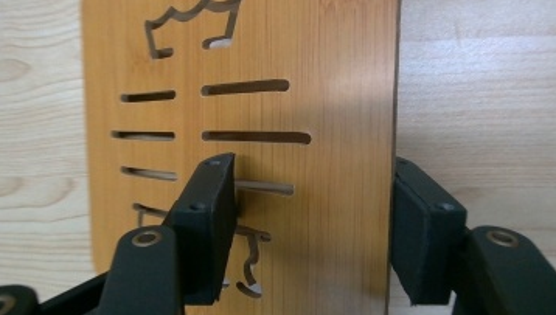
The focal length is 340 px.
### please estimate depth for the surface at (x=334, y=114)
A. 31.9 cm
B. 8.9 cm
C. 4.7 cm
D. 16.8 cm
B

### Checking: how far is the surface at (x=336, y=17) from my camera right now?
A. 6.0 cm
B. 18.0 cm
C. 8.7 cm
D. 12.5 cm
C

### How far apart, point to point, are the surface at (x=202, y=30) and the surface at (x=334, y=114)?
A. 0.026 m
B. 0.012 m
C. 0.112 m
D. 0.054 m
D

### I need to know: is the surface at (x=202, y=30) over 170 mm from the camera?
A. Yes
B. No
B

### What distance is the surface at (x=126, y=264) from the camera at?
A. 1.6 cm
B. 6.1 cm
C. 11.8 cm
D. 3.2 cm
B

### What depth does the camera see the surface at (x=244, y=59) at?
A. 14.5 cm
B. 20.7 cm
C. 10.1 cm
C

